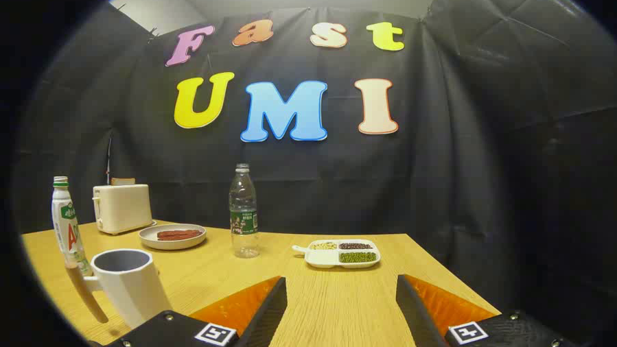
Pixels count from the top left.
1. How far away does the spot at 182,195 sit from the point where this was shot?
85.8 cm
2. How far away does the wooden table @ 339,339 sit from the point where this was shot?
17.2 cm
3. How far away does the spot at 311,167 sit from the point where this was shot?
82.9 cm
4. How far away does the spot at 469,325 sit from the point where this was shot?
5.3 cm
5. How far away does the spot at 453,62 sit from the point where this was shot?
69.5 cm
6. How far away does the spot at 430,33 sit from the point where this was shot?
76.6 cm
